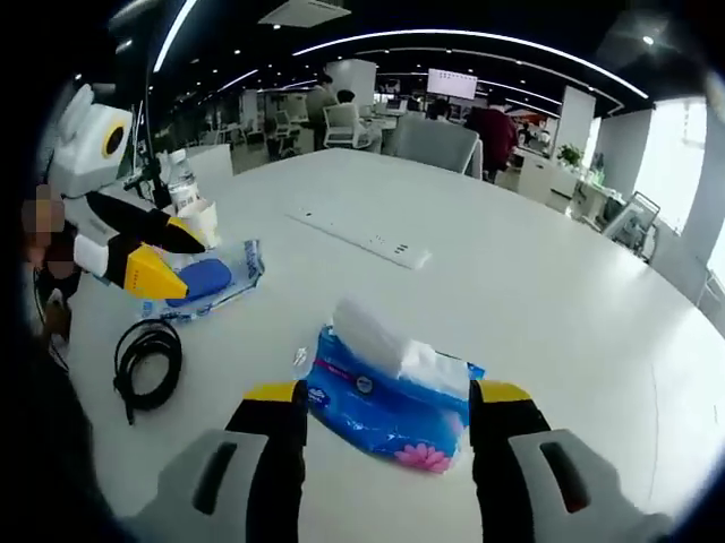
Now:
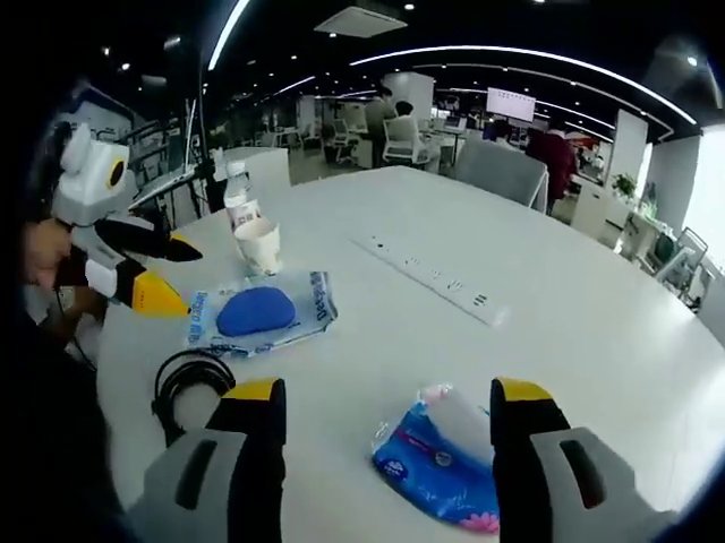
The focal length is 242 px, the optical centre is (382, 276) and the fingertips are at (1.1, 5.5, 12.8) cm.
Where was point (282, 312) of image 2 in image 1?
[220, 278]
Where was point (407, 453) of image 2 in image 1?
[328, 380]
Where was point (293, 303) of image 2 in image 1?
[230, 269]
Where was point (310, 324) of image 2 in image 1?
[243, 282]
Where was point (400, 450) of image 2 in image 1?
[321, 379]
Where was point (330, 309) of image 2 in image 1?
[259, 266]
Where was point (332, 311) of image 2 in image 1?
[260, 267]
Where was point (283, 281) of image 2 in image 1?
[221, 252]
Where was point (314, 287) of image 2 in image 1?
[247, 252]
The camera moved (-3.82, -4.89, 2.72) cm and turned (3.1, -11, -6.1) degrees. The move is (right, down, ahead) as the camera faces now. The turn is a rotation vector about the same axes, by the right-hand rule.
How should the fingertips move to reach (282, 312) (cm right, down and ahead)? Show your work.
In image 1: (220, 278)
Lens distortion: too large to triangulate
Depth by eye ≈ 28.1 cm
Right of the camera ≈ -12.4 cm
Down from the camera ≈ 4.6 cm
Offset = (right, down, depth) − fingertips = (-12.4, 4.6, 28.1) − (1.1, 5.5, 12.8) = (-13.5, -0.9, 15.3) cm
Would closing now pinch that exact spot? no
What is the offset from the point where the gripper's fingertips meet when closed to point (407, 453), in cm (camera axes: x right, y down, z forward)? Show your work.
In image 1: (328, 380)
Lens distortion: too large to triangulate
Depth by eye ≈ 15.2 cm
Right of the camera ≈ 2.0 cm
Down from the camera ≈ 13.9 cm
Offset = (right, down, depth) − fingertips = (2.0, 13.9, 15.2) − (1.1, 5.5, 12.8) = (0.9, 8.4, 2.4) cm
Would closing now pinch that exact spot? no
